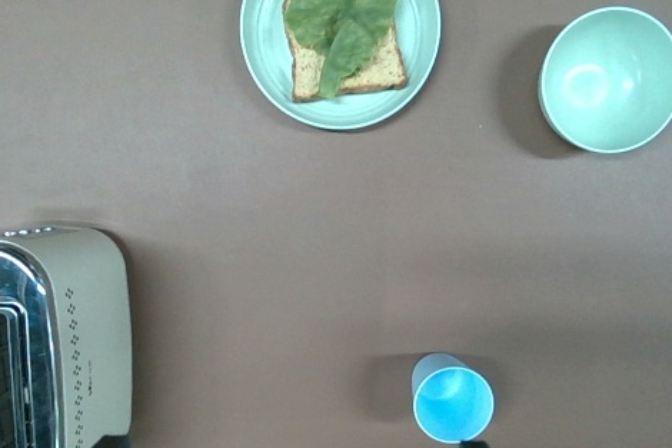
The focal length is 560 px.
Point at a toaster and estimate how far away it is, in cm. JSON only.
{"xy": [92, 327], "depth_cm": 49.8}
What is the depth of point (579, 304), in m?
0.602
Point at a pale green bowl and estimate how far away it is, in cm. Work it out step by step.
Position in the image: (612, 79)
Endpoints: (611, 7), (611, 152)
Span in pixels = 152 - 7 = 145 px
Actual span: about 13.5 cm
Distance = focal length * actual span / span in pixels = 560 * 13.5 / 145 = 52.1 cm
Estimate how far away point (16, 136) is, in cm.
58.5
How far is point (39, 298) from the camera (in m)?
0.428
